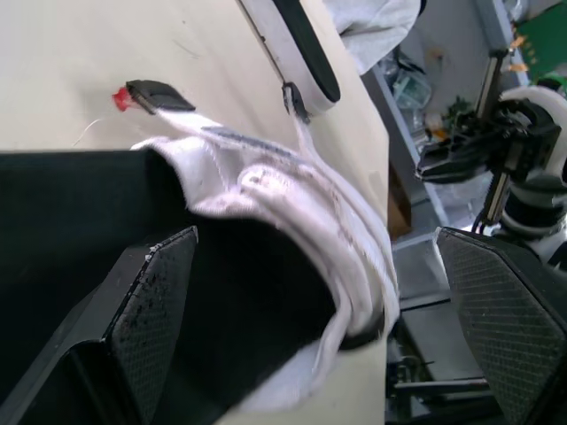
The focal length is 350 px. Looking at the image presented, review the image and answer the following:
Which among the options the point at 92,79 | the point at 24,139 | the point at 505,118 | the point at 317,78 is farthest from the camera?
the point at 317,78

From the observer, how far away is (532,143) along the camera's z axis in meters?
0.22

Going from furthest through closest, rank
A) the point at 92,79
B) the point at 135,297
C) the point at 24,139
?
the point at 92,79
the point at 24,139
the point at 135,297

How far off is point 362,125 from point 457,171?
0.31 metres

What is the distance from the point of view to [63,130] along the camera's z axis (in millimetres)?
122

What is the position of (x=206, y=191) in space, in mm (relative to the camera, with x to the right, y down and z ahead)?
(-29, -7, 128)

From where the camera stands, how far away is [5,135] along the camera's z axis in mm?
105

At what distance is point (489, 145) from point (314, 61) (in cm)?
17.0

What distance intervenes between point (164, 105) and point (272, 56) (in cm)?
18.2

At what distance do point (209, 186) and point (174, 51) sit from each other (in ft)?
0.36

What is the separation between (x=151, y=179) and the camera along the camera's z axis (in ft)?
0.42

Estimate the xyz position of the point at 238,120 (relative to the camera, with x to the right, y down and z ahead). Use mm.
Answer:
(-31, -59, 228)

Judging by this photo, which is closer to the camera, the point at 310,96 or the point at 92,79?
the point at 92,79

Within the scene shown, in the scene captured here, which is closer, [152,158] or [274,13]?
[152,158]

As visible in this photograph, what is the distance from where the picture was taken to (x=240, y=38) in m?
0.27

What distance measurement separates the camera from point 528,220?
34.5cm

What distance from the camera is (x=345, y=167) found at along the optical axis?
38.2cm

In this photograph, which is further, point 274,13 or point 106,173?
point 274,13

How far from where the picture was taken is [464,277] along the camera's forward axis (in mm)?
88

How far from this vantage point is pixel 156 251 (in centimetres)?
7.4

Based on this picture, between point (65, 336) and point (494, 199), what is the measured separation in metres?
0.27

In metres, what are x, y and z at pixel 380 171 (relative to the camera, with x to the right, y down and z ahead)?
(0.143, -0.061, 0.525)

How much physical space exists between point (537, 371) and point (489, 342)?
0.59 inches
